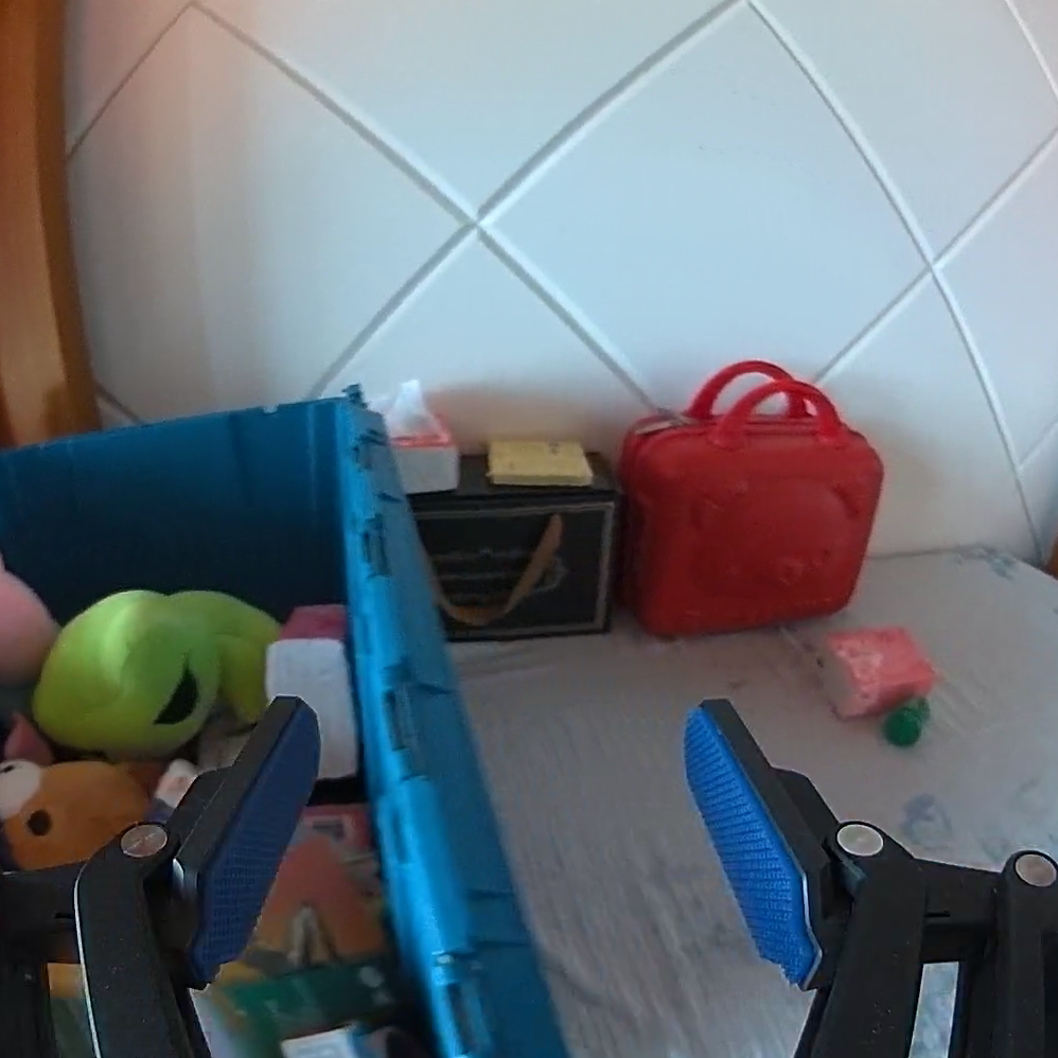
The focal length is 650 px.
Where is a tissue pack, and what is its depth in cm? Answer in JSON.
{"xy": [424, 447], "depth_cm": 61.5}
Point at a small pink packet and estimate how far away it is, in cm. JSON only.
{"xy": [878, 659], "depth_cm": 60.6}
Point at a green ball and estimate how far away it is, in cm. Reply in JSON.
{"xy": [904, 723], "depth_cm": 55.1}
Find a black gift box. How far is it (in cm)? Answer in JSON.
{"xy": [528, 553], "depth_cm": 66.9}
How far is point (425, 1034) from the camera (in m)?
0.20
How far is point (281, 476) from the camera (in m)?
0.56
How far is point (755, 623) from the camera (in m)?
0.72
